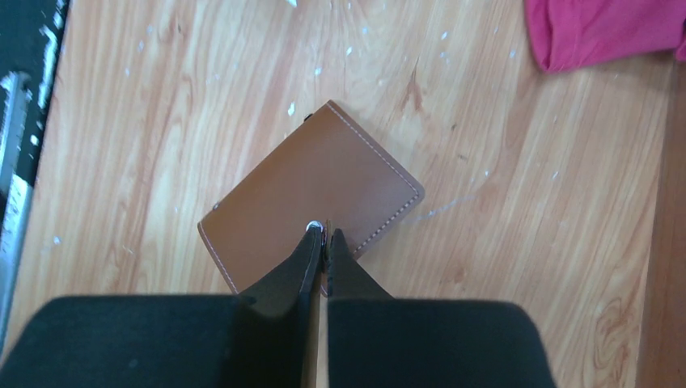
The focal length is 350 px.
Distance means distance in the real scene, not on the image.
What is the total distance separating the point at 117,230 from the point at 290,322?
204mm

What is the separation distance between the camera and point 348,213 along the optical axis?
0.548 feet

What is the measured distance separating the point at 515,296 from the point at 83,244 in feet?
0.87

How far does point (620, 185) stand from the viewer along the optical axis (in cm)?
20.3

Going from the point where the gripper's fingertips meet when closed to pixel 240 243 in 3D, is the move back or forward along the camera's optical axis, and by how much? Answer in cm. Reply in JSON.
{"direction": "forward", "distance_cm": 2.9}

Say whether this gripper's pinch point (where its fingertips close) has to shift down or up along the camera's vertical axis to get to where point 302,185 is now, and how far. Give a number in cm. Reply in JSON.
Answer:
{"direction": "up", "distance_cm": 2.3}

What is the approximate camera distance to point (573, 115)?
7.86 inches

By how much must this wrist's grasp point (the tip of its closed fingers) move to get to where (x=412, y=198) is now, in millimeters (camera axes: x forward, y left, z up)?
(13, -40, 17)

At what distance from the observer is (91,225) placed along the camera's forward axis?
20.9 cm

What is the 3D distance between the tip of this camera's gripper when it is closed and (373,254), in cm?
6.8

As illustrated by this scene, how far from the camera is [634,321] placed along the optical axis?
0.21m

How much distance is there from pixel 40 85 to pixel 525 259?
30.5 cm

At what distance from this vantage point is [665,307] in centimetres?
19.7

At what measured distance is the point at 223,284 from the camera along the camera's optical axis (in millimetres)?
212

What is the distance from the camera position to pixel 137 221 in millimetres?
208

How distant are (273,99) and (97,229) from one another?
0.13 meters

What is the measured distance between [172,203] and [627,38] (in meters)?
0.27

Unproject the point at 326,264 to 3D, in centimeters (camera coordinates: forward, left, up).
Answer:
(11.1, 0.4, -2.3)

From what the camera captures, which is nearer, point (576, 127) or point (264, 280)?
point (264, 280)

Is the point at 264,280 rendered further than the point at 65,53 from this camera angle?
No

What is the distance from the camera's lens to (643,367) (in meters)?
0.21

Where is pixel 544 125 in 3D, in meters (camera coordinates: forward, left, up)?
(0.201, -0.119, 0.039)

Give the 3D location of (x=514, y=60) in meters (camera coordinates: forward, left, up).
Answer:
(0.197, -0.100, 0.075)

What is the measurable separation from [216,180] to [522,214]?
0.598 ft

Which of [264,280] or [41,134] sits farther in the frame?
[41,134]
